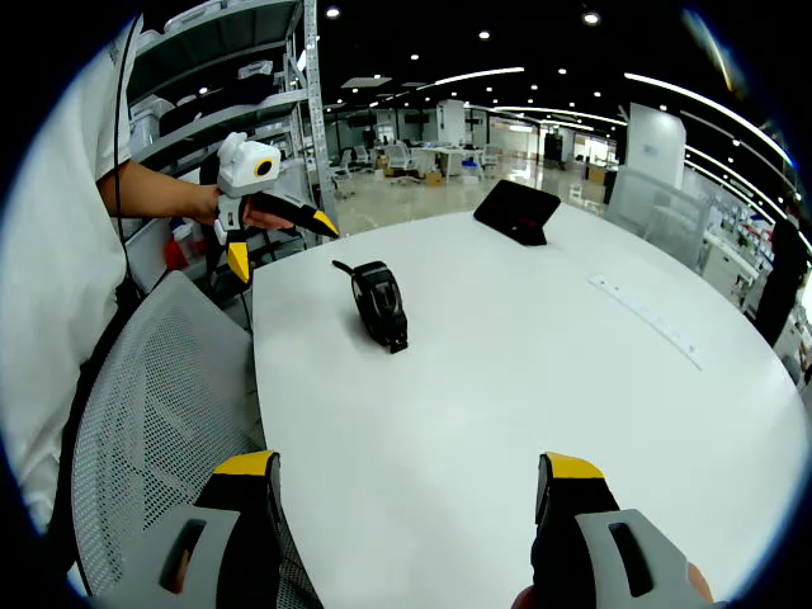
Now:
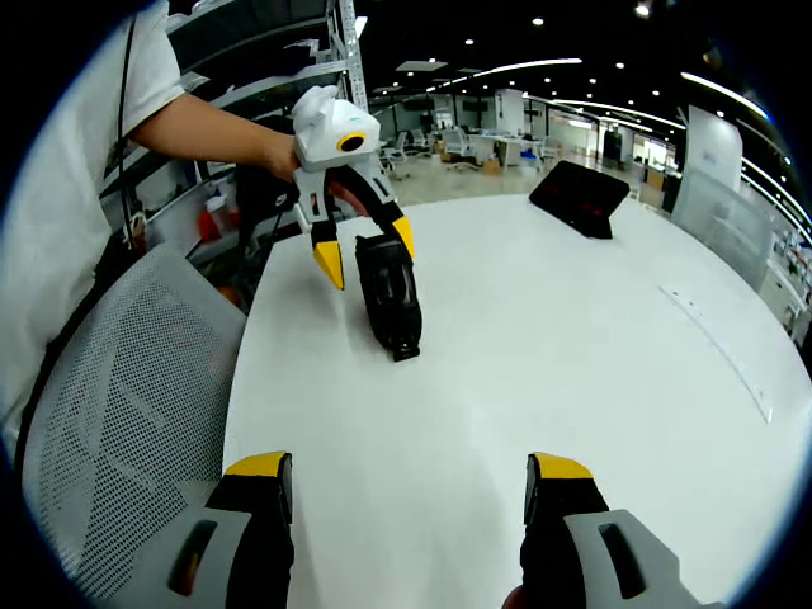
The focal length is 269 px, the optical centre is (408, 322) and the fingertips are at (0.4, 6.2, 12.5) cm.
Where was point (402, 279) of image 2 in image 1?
[393, 294]
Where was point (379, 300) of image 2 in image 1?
[379, 310]
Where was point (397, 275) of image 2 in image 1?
[389, 292]
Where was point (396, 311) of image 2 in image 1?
[389, 317]
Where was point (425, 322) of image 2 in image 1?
[408, 324]
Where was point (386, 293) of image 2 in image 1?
[384, 305]
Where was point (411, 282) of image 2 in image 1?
[398, 296]
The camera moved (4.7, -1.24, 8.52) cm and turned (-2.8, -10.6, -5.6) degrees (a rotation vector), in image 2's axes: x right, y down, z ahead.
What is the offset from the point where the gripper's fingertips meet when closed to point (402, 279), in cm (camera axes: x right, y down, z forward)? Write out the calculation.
Match in image 1: (393, 294)
Lens distortion: small
With the camera's turn undone = (393, 294) rotated by (2.8, 10.6, 5.6) degrees = (446, 281)
Shift in x = 446 - 402 = 44 px
Pixels from centre = 446 - 408 = 38 px
Depth = (focal length * move right - pixels from centre * move ahead) / shift = (269 * 4.7 - 38 * 8.52) / 44 = (1264.3 - 323.76) / 44 = 940.54 / 44 = 21.4 cm
Right of the camera = (x - centre x) * depth / focal length = (402 - 408) * 21.4 / 269 = -0.5 cm
Down from the camera = (y - centre y) * depth / focal length = (279 - 322) * 21.4 / 269 = -3.4 cm
From the fingertips = (right, down, depth) - fingertips = (-0.5, -3.4, 21.4) - (0.4, 6.2, 12.5) = (-0.9, -9.6, 8.9) cm
If I closed now, would that point be between the fingertips? no
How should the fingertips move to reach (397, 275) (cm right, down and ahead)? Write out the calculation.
Match in image 1: (389, 292)
Lens distortion: small
With the camera's turn undone = (389, 292) rotated by (2.8, 10.6, 5.6) degrees = (443, 279)
Shift in x = 443 - 397 = 46 px
Pixels from centre = 443 - 408 = 35 px
Depth = (focal length * move right - pixels from centre * move ahead) / shift = (269 * 4.7 - 35 * 8.52) / 46 = (1264.3 - 298.2) / 46 = 966.1 / 46 = 21.0 cm
Right of the camera = (x - centre x) * depth / focal length = (397 - 408) * 21.0 / 269 = -0.9 cm
Down from the camera = (y - centre y) * depth / focal length = (275 - 322) * 21.0 / 269 = -3.7 cm
From the fingertips = (right, down, depth) - fingertips = (-0.9, -3.7, 21.0) - (0.4, 6.2, 12.5) = (-1.3, -9.9, 8.5) cm
If I closed now, would that point be between the fingertips? no
